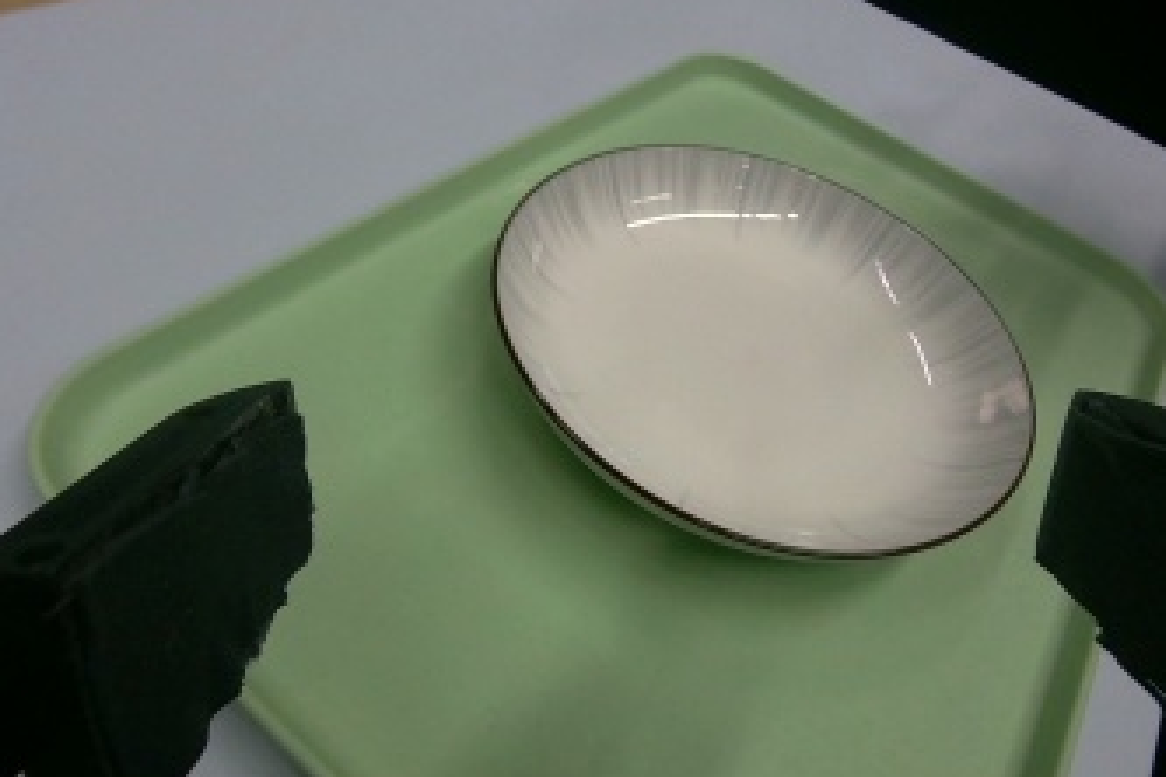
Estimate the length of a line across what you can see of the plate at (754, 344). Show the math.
True size ≈ 17.5 cm
Edges: (518, 207), (1005, 499)
Size in the image = sqrt((1005 - 518)^2 + (499 - 207)^2) = 568 px
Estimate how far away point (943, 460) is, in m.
0.246
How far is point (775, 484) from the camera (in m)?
0.235
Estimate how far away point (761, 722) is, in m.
0.194
